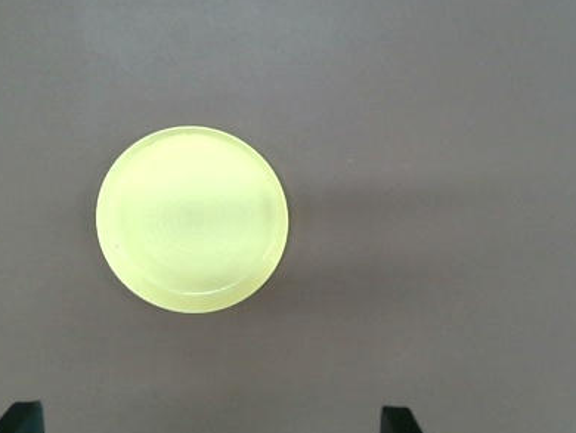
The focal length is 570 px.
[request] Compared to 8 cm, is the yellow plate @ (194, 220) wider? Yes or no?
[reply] yes
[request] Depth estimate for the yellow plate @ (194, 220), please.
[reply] about 56.5 cm
